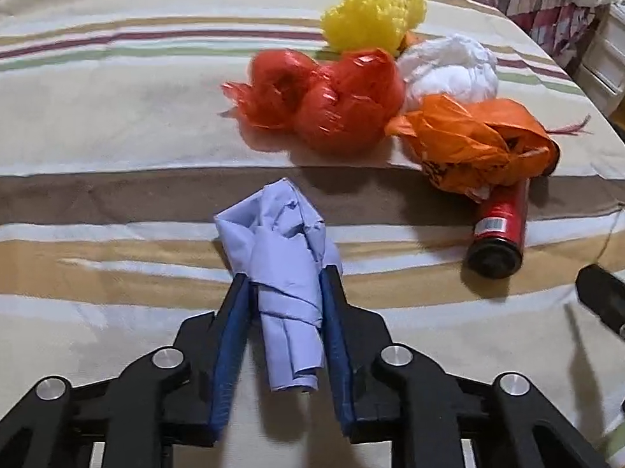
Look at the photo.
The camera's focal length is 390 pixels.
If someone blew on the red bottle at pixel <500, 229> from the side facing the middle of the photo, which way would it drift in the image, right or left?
Right.
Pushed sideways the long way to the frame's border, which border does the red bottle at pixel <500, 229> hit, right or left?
Left.
